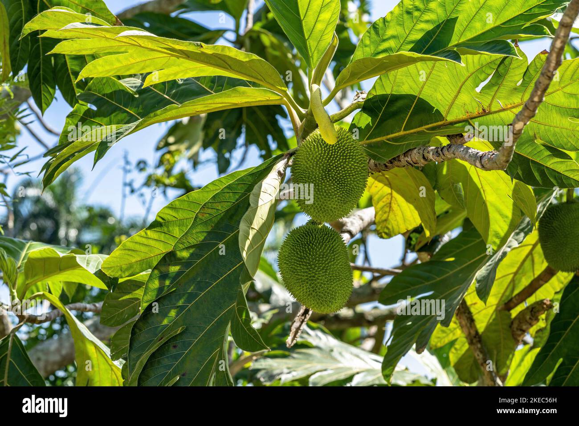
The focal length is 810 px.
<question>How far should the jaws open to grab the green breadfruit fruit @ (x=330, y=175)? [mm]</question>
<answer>It measures about 112mm.</answer>
